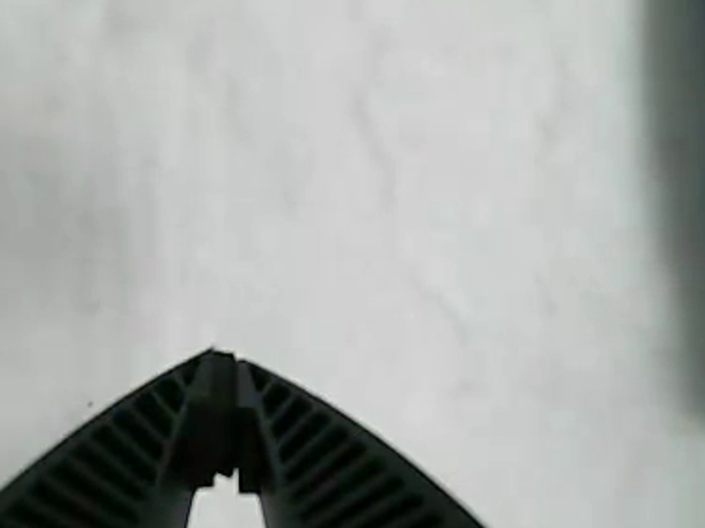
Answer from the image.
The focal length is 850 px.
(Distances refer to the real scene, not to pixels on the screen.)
### What's the as-the-crow-flies distance from the spot at (149, 327) to the spot at (600, 85)? Use a full sentence.
The distance of the spot at (149, 327) from the spot at (600, 85) is about 9.8cm.

### From where this photo was taken, how far away is the spot at (418, 93)? Use a full sentence.
The scene depth at the spot at (418, 93) is 16.2cm.

### How far is the spot at (25, 297) from me, looking through this camera? Use a full sentence.
The photo places the spot at (25, 297) at a depth of 16.9cm.

### For this image, is the spot at (149, 327) less than 13cm away from the camera? (Y/N)
N

### How far back from the lens is the spot at (363, 431)? Use a full sentence.
The range from the camera to the spot at (363, 431) is 11.1cm.

### what is distance of the spot at (534, 233) to the camera
Use a full sentence.
Relative to the camera, the spot at (534, 233) sits at a depth of 16.6cm.

### What's the z-distance of the spot at (600, 85) from the camera? Use a full sentence.
The depth of the spot at (600, 85) is 16.1cm.

